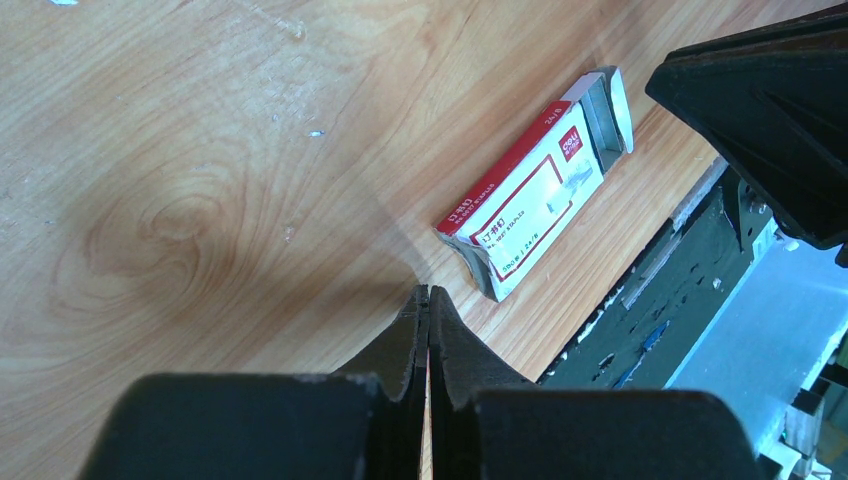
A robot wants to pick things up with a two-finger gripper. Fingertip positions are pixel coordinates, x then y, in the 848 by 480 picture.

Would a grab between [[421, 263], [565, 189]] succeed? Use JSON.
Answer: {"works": false, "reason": "finger_hits_object"}

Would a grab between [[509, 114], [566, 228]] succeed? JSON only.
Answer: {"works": true}

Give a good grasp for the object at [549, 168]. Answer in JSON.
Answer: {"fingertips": [[487, 99], [579, 236]]}

